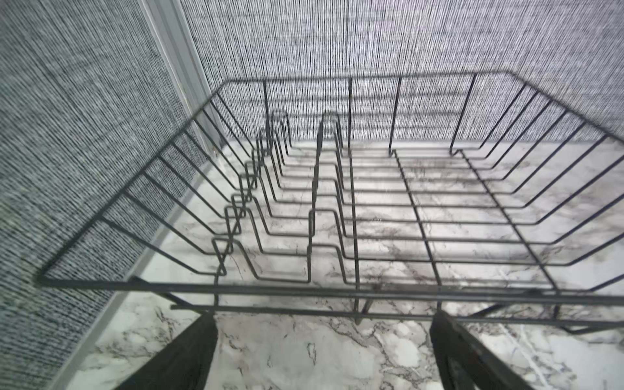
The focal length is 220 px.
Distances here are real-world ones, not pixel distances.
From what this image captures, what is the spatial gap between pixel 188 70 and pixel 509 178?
1.916ft

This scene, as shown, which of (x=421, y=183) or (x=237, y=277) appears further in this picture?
(x=421, y=183)

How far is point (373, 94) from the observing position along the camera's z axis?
432 millimetres

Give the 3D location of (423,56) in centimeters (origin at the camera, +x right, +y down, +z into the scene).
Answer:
(18.2, -24.0, 38.8)

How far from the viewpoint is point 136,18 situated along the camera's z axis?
32.6 cm

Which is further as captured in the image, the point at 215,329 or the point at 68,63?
the point at 68,63

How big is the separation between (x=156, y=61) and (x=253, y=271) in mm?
370

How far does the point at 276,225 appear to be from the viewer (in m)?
0.299

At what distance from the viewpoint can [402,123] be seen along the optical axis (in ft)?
1.508

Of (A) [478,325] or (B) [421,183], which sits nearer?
(A) [478,325]

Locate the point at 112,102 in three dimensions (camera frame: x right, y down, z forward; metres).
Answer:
(-0.282, -0.124, 0.293)

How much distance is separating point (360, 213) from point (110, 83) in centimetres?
37.6

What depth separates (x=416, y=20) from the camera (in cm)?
35.9

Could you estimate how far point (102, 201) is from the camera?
0.284m

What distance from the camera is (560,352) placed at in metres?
0.192

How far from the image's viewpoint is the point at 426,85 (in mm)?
415

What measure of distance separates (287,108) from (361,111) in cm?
15.6

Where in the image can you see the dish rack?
(337,291)
